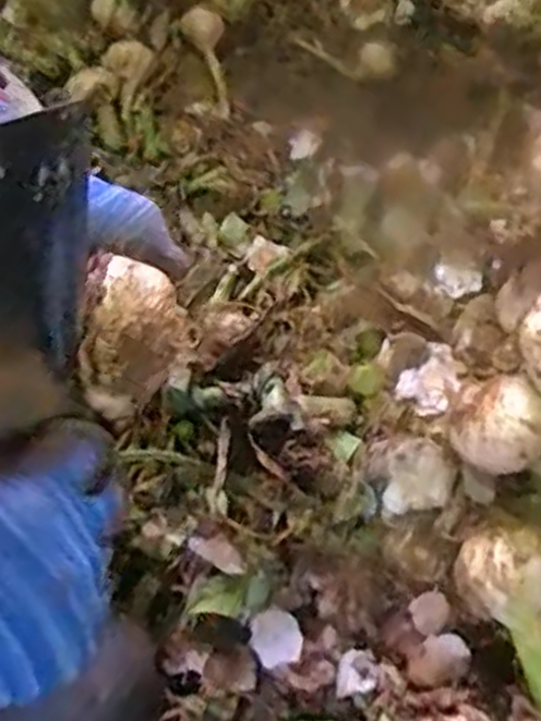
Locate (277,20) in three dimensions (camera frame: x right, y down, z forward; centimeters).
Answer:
(0.6, -28.6, 61.8)

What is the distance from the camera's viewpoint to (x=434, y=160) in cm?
55.6

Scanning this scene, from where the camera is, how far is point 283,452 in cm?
47.4

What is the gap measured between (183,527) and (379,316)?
177 mm

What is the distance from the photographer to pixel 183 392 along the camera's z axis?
0.50 m

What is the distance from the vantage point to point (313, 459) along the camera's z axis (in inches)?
18.44

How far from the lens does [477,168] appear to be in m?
0.54

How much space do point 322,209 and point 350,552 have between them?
0.735ft

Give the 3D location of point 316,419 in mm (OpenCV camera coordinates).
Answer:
(29, 30, 467)

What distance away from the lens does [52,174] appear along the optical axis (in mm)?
266

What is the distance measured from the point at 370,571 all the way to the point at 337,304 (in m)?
0.16

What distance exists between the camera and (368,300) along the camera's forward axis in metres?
0.53

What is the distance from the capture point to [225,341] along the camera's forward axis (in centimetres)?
50.1

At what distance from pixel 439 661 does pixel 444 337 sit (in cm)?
18.7

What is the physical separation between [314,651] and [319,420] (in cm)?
13.7

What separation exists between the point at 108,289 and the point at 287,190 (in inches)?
11.21

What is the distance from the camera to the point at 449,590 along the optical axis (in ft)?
1.61

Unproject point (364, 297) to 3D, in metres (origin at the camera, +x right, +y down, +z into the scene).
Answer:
(0.065, -0.045, 0.526)
